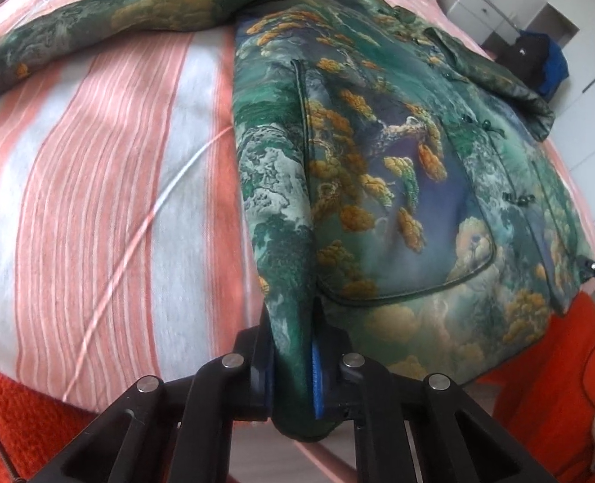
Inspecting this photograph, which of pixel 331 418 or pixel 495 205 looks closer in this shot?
pixel 331 418

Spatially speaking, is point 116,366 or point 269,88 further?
point 269,88

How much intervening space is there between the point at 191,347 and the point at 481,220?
0.691 ft

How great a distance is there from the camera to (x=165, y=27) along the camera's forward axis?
0.607 feet

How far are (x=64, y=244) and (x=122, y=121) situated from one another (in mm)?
87

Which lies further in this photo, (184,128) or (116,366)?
(184,128)

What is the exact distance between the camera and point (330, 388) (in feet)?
0.22

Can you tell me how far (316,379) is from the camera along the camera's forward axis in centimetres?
7.3

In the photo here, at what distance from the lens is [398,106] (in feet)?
0.62

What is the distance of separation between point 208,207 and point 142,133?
2.71 inches

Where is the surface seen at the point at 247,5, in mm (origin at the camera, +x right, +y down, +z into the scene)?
(-49, -245, 210)

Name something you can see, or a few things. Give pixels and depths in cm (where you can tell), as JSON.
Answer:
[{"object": "green jacket", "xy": [382, 173], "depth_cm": 16.0}, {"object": "bed", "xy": [104, 190], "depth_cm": 12.6}, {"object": "orange fleece garment", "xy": [0, 424]}]

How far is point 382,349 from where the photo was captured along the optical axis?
13.1 centimetres

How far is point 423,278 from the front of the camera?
14.9 cm

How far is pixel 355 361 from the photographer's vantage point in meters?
0.07

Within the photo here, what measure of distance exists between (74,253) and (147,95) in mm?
120

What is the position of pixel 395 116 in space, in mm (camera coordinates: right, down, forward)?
(73, -92, 183)

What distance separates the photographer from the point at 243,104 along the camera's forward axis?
14.5 cm
